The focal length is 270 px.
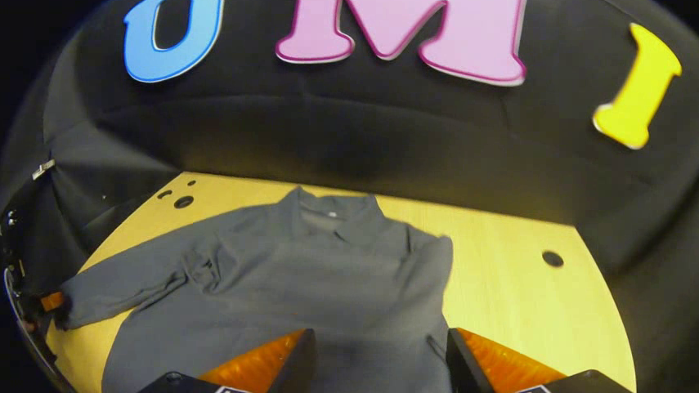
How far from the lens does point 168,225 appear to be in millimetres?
499

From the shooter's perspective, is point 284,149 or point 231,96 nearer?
point 231,96

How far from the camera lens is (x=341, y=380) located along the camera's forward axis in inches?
9.25

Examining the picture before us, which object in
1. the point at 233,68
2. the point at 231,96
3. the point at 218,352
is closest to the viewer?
the point at 218,352

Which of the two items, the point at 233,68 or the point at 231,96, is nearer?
the point at 233,68

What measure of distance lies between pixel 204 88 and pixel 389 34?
0.348m

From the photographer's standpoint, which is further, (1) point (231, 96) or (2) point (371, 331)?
(1) point (231, 96)

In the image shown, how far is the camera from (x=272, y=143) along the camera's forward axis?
0.510 meters

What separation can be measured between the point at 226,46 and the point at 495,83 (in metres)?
0.433

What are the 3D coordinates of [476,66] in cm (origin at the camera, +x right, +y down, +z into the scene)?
(17.3, -22.0, 30.4)

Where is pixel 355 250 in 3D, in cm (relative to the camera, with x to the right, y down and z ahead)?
(0.9, 10.4, 43.6)

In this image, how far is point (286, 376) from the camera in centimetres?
8.3

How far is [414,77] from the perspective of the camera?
34.5cm

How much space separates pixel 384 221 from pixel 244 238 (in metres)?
0.269

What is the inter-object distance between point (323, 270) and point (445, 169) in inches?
12.09

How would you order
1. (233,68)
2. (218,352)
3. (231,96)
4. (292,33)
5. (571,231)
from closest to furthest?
(218,352) < (292,33) < (233,68) < (231,96) < (571,231)

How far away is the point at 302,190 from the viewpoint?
1.835 ft

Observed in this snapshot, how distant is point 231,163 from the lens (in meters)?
0.587

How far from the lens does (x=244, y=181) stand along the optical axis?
0.645 m

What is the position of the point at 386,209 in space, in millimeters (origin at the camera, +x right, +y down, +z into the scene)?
(78, 31, 551)

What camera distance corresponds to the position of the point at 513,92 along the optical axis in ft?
1.052

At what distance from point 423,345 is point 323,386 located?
0.462ft

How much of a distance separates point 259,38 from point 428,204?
509 millimetres
